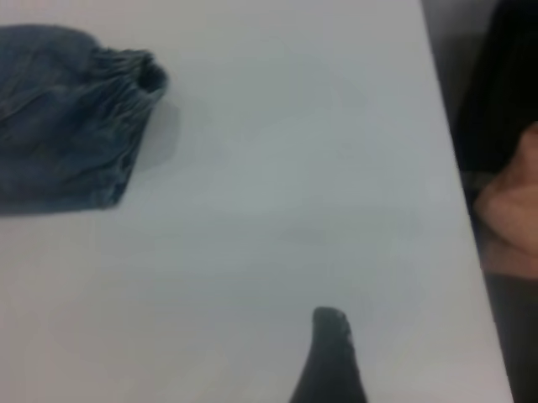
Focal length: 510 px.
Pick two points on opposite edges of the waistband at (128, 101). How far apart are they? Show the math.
Physical size ≈ 12.6 cm
Endpoints: (128, 49), (128, 180)
Size in pixels = 180 − 49 = 131 px
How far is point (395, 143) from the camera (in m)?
0.49
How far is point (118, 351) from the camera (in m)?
0.40
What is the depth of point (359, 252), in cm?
43.5
